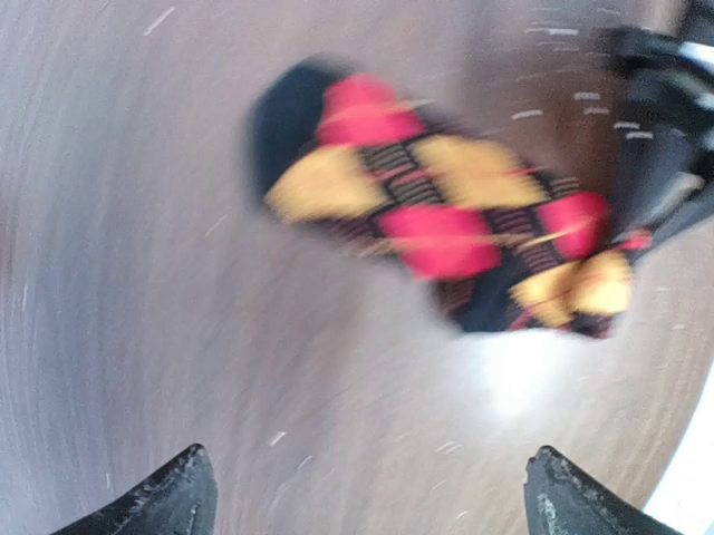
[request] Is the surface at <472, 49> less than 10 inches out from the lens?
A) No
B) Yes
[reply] B
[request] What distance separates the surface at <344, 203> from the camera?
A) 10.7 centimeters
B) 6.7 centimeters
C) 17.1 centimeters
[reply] C
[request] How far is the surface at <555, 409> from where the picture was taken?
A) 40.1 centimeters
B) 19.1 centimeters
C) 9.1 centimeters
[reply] B
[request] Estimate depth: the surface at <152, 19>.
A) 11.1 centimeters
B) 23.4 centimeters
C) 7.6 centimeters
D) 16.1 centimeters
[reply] D
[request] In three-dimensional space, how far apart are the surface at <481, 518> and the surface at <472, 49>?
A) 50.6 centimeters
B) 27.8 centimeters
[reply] B
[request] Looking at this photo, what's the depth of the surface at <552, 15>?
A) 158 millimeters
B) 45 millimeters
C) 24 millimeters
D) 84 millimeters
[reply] A
